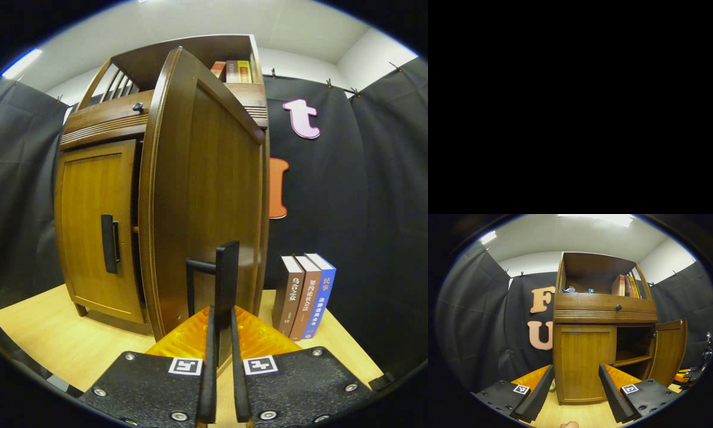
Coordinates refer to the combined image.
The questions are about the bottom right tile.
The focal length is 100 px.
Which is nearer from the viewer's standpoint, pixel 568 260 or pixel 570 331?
pixel 570 331

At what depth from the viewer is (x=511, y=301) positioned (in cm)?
91.1

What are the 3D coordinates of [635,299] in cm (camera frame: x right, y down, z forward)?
(33.7, -13.1, 40.2)

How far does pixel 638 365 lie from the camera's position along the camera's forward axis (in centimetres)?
49.1

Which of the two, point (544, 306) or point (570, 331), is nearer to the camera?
point (570, 331)

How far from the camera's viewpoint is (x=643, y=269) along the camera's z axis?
1.24 m

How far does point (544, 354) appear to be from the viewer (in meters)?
0.88

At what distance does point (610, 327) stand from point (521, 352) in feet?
3.08

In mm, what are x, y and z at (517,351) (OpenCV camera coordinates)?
(-567, 363, 854)

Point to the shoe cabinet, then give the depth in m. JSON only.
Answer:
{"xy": [604, 312], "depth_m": 0.395}

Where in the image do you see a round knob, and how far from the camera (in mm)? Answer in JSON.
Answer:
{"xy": [618, 307], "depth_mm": 383}

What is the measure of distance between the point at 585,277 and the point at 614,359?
2.797 ft

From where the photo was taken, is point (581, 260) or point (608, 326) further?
point (581, 260)

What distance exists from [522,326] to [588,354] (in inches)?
31.28

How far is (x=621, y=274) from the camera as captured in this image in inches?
23.92

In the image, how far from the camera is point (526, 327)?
2.990 feet

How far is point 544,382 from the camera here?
0.09 metres

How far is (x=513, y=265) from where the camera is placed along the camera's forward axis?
1.31m

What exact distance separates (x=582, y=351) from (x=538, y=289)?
90.9 centimetres

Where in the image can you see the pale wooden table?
[576,416]
